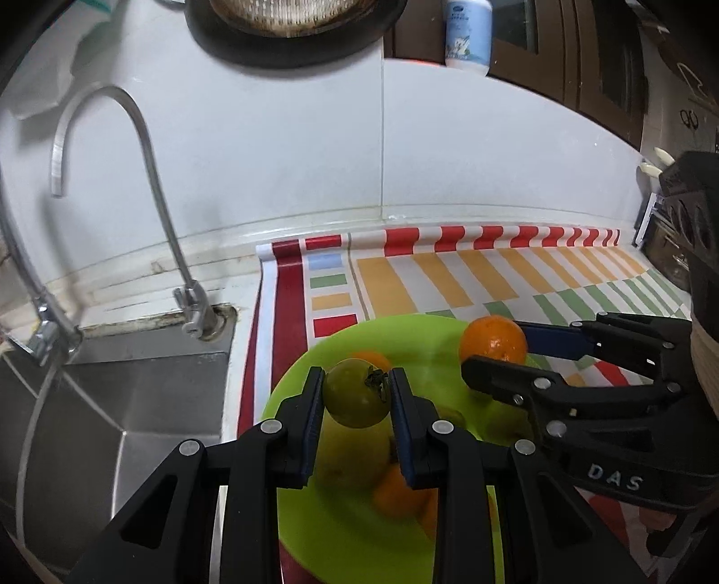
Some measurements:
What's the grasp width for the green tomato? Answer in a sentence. The green tomato is approximately 26 mm in width.
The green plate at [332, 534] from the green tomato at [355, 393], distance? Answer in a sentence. The green plate and the green tomato sit about 97 mm from each other.
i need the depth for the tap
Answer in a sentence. The tap is at a depth of 175 mm.
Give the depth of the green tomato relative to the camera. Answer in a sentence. The distance between the camera and the green tomato comes out to 98 mm.
